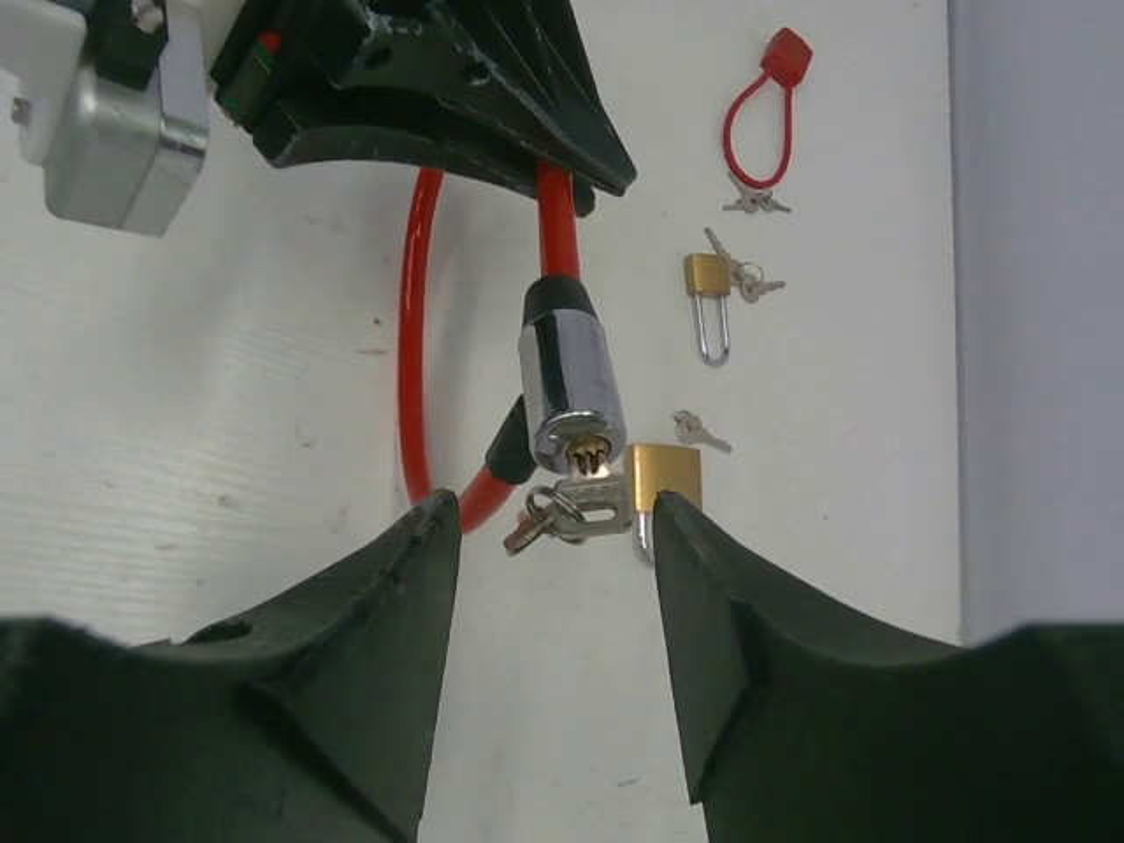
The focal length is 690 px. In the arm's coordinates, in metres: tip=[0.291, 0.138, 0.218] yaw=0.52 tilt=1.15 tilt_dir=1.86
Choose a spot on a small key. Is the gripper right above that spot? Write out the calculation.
Small key: at (689, 425)
Where the gripper would land: (368, 542)
Error right in the picture ≈ 0.192 m
Error up in the picture ≈ 0.076 m
Picture right, in the arm's axes = (cos(yaw), sin(yaw)) = (cos(0.52), sin(0.52)) = (0.868, 0.497)
Picture up, in the arm's axes = (-sin(yaw), cos(yaw)) = (-0.497, 0.868)
Move = error right · picture right + error up · picture up = 0.192 · (0.868, 0.497) + 0.076 · (-0.497, 0.868) = (0.129, 0.161) m
Goal = tip + move = (0.291, 0.138) + (0.129, 0.161) = (0.420, 0.299) m
Length of the move = √(0.129² + 0.161²) = 0.206 m
Lined up (within 0.02 m)? 0.206 ≥ 0.02, so no
